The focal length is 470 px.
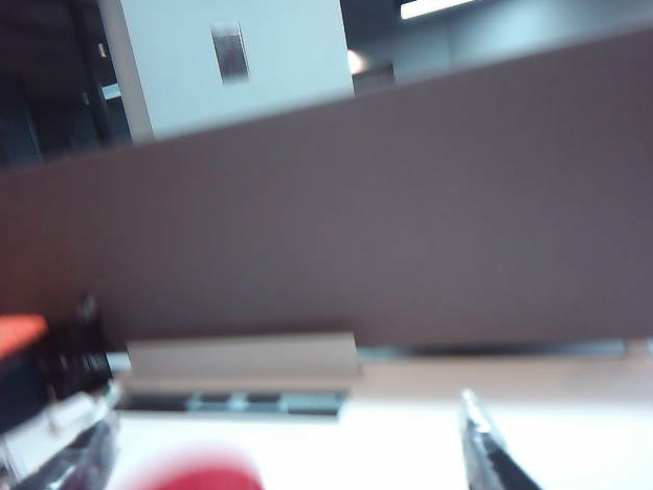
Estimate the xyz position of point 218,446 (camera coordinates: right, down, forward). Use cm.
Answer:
(-12.0, 22.3, 53.2)

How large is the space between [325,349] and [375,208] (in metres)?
0.193

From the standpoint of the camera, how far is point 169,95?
2278mm

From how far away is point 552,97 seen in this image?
482 mm

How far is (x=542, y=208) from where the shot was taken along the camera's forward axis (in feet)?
1.704

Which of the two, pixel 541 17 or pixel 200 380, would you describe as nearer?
pixel 200 380

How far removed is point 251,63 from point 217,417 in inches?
76.13

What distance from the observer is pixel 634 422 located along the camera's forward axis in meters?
0.433

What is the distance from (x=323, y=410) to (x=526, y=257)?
29.4 cm

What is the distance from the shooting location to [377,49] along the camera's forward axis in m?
4.590

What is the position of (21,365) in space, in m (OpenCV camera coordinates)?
(-0.418, 0.166, 0.660)

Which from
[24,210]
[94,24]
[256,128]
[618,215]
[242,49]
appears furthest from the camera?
[94,24]

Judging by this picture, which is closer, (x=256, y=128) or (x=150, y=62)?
(x=256, y=128)

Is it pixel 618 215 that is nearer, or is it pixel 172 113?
pixel 618 215

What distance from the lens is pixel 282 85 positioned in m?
2.217

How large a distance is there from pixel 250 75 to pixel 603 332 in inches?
79.21

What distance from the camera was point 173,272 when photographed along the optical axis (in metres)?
0.702

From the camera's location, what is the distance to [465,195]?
54.0cm

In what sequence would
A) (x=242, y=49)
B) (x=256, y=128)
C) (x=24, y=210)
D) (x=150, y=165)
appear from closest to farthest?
1. (x=256, y=128)
2. (x=150, y=165)
3. (x=24, y=210)
4. (x=242, y=49)

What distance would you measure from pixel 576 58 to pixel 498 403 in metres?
0.358

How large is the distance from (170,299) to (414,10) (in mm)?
4501

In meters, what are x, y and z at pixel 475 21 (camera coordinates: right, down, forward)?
(1.334, -1.999, 4.259)

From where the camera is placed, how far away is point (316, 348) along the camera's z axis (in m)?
0.622
